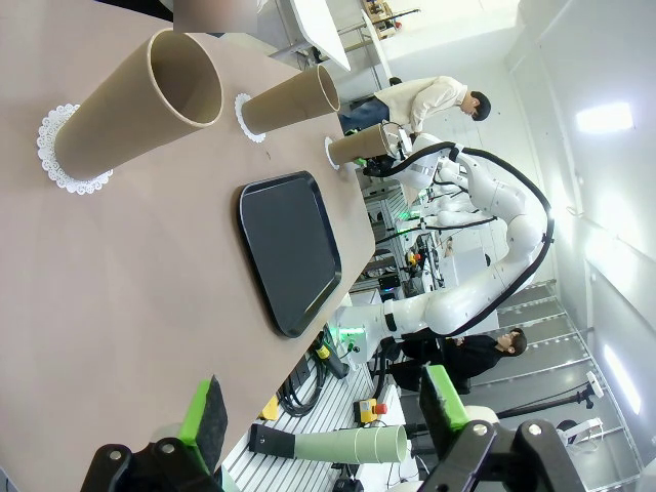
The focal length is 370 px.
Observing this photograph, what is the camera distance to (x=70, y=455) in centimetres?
21.9

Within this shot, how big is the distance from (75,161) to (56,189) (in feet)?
0.10

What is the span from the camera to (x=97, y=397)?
10.45 inches

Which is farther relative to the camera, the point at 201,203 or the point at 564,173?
the point at 564,173

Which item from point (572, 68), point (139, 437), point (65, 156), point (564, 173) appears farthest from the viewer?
point (564, 173)

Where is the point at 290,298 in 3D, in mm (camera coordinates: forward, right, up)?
(674, -56, -82)

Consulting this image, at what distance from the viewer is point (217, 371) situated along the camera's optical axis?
17.10 inches

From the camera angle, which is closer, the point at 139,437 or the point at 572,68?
the point at 139,437

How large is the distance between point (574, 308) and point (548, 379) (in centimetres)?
116.2

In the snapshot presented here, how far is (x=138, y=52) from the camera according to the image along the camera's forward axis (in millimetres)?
209

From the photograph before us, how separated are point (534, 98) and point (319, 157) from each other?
13.341ft

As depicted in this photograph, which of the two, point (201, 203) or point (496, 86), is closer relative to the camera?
point (201, 203)

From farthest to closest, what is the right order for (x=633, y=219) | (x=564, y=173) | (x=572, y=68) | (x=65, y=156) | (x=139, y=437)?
(x=564, y=173), (x=572, y=68), (x=633, y=219), (x=139, y=437), (x=65, y=156)

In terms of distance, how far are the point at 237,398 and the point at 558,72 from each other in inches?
165.13

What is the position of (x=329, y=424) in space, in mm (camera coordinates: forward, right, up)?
(994, 24, -491)

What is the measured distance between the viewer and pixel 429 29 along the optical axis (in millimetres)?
3566

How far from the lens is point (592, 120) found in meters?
2.69

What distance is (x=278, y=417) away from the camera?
763 millimetres

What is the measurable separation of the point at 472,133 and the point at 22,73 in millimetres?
4712

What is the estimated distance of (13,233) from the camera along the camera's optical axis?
0.725ft

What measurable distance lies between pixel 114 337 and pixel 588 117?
12.928 feet

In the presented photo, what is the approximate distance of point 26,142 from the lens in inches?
9.36

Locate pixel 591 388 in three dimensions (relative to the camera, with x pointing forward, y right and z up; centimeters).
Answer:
(149.6, 142.1, -70.9)
